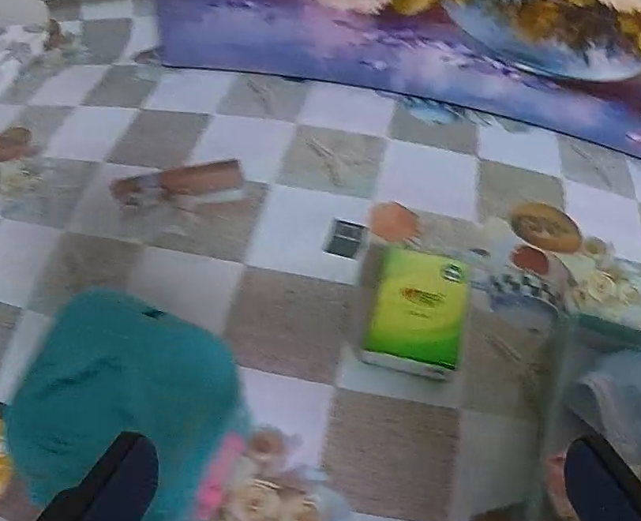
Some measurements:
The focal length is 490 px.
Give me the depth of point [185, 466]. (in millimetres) 143
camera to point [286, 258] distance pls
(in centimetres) 28.6
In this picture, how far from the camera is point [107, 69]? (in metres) 0.403
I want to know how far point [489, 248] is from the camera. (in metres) 0.291
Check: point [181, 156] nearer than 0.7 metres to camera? Yes.
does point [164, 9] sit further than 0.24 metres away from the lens Yes.
